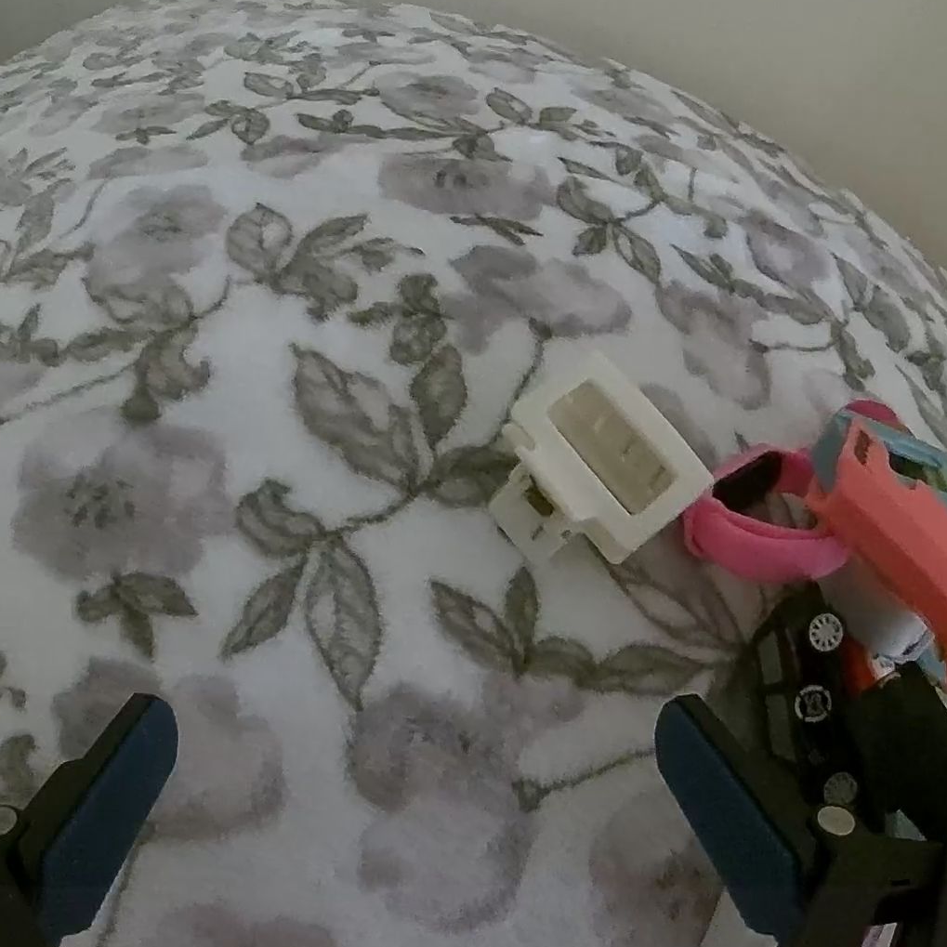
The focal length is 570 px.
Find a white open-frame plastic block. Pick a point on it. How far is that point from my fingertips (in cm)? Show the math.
Where the fingertips would meet: pixel (413, 685), depth ≈ 13.1 cm
White open-frame plastic block: pixel (604, 432), depth ≈ 15.1 cm
Forward = object depth − fingertip depth = 15.1 − 13.1 = 2.0 cm
Right of the fingertips ≈ 5.3 cm
Down from the fingertips ≈ -6.4 cm
Distance = √(forward² + right² + down²) = √(2.0² + 5.3² + (-6.4)²) = 8.5 cm
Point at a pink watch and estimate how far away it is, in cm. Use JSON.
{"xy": [759, 549], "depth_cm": 13.5}
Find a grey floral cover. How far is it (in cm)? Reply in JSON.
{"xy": [139, 377], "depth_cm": 16.9}
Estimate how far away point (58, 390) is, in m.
0.165
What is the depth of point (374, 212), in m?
0.205
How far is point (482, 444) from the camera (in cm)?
16.9
